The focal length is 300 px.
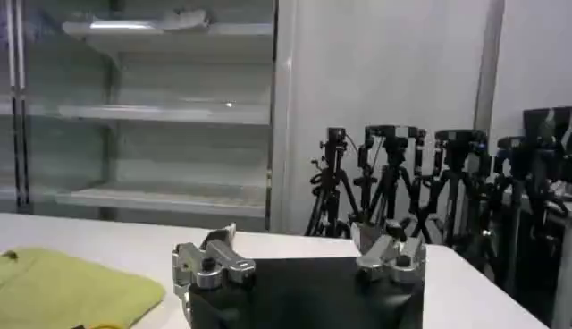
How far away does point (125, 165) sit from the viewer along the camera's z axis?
1583mm

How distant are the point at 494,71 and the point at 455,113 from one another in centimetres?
29.4

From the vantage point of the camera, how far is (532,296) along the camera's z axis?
126.2 cm

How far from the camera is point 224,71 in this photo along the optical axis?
1.543m

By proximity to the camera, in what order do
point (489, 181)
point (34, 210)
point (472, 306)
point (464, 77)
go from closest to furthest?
1. point (472, 306)
2. point (34, 210)
3. point (489, 181)
4. point (464, 77)

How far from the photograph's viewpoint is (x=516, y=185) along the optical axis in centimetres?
123.1

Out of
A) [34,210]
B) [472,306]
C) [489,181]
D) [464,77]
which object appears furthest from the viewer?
[464,77]

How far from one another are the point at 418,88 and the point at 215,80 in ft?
3.663

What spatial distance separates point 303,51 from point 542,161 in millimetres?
1211

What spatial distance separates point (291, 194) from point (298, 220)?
15.3 centimetres

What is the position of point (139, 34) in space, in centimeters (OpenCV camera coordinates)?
(-59.8, -54.2, 117.2)

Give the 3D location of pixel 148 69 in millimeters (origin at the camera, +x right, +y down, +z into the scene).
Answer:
(-747, -534, 1560)

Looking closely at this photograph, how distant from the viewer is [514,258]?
114.2 centimetres

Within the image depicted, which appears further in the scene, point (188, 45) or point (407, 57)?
point (407, 57)

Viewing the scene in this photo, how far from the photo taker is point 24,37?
1.080 m

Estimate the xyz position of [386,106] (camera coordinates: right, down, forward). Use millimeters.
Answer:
(548, -357, 1670)

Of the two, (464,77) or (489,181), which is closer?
(489,181)

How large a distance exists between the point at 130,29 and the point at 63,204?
80.8 centimetres

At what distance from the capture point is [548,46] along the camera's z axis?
5.184ft

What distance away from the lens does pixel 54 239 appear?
60.9 centimetres

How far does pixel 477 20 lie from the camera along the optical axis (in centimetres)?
159.1

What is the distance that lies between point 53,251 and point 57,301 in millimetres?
182

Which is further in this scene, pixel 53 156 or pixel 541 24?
pixel 541 24
